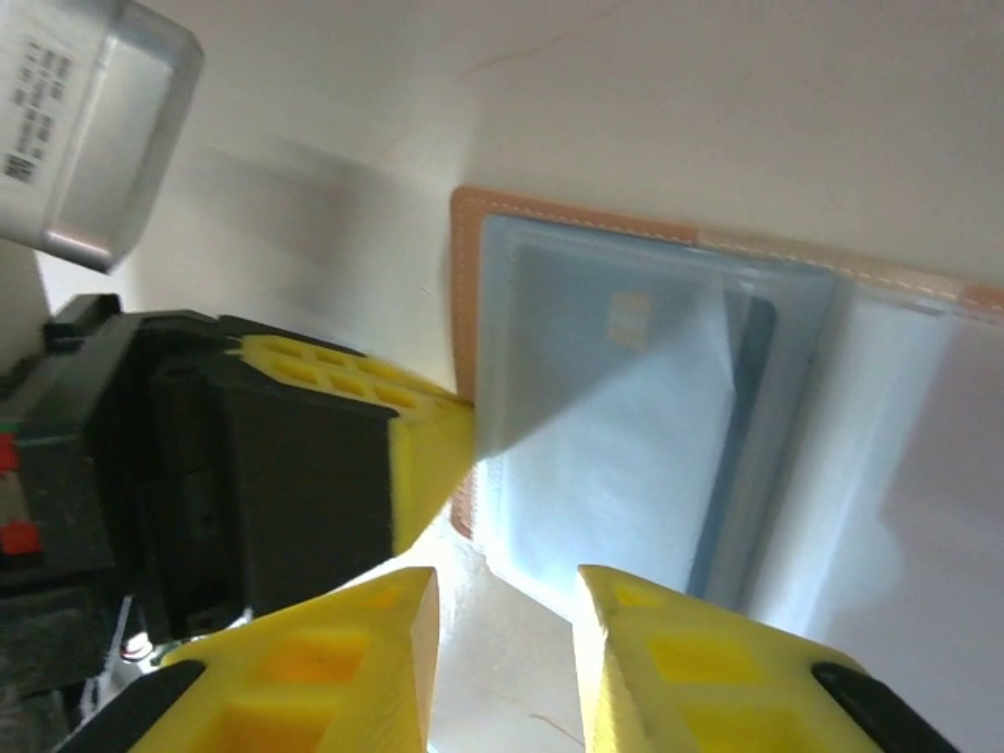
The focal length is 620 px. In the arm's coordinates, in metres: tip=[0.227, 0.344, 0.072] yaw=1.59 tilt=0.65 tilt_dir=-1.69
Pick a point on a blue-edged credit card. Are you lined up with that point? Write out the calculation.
Blue-edged credit card: at (730, 454)
Where the gripper would land if lowered vertically: (639, 473)
Offset right in the picture ~ 0.017 m
Offset up in the picture ~ 0.010 m
Picture right, in the arm's axes = (cos(yaw), sin(yaw)) = (cos(1.59), sin(1.59)) = (-0.019, 1.000)
Picture up, in the arm's axes = (-sin(yaw), cos(yaw)) = (-1.000, -0.019)
Move = offset right * picture right + offset up * picture up = 0.017 * (-0.019, 1.000) + 0.010 * (-1.000, -0.019) = (-0.010, 0.017) m
Target = tip + move = (0.227, 0.344) + (-0.010, 0.017) = (0.217, 0.361) m
Distance to move = sqrt((-0.010)**2 + 0.017**2) = 0.01972 m
Lined up (within 0.02 m)? 0.01972 < 0.02, so yes
